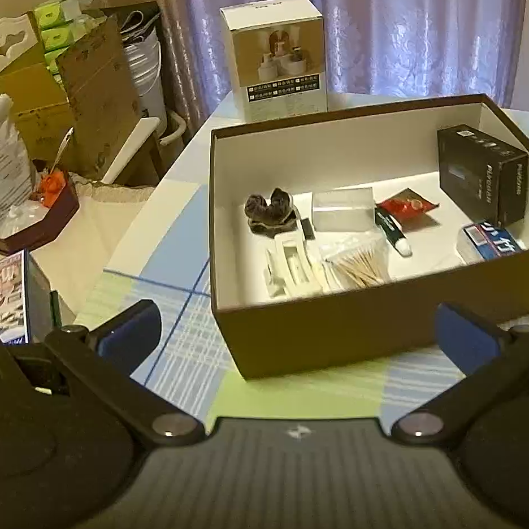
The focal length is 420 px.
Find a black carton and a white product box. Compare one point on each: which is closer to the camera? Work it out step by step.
Black carton: at (482, 170), depth ≈ 42.5 cm
White product box: at (272, 40), depth ≈ 55.5 cm
Compare the depths: 42.5 < 55.5
Closer to the camera: black carton
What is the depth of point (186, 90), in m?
1.690
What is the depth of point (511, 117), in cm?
65.3
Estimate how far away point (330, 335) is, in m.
0.326
